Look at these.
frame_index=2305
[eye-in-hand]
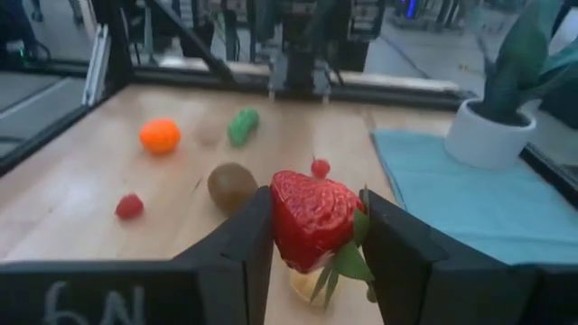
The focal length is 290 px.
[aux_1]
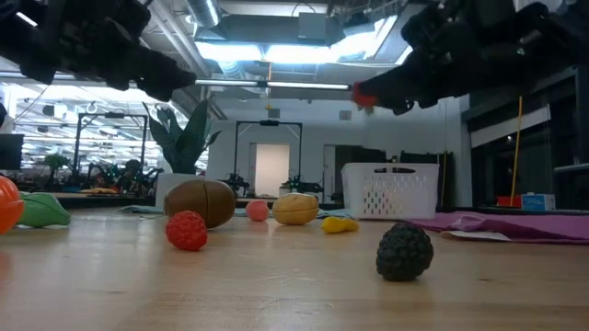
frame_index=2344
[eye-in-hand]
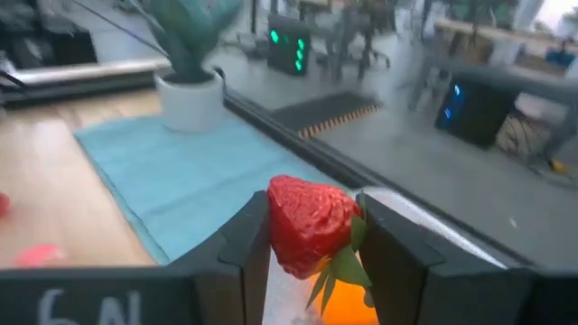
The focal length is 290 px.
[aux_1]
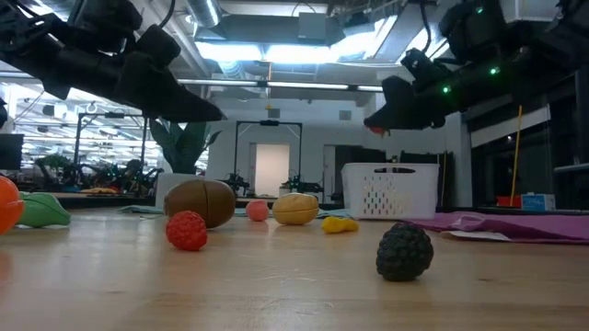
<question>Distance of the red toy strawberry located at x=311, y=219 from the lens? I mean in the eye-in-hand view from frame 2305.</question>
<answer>approximately 8.8 cm</answer>
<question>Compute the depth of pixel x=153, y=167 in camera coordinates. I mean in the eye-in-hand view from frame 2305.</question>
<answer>approximately 38.3 cm</answer>
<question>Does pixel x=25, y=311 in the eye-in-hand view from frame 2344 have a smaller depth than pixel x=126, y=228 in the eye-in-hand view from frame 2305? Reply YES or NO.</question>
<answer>YES</answer>
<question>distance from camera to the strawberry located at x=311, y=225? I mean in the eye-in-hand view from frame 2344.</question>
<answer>approximately 8.6 cm</answer>
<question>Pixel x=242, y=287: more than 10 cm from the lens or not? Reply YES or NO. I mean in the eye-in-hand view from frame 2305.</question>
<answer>NO</answer>
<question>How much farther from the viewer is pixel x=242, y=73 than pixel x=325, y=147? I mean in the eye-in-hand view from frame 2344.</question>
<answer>approximately 111.6 cm</answer>
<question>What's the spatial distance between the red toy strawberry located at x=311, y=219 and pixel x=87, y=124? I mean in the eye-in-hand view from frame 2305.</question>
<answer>approximately 49.7 cm</answer>
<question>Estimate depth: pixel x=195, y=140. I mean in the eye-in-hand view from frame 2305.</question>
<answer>approximately 44.4 cm</answer>
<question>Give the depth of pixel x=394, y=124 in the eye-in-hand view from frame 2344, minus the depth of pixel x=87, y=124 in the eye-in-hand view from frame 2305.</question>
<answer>215.3 cm</answer>
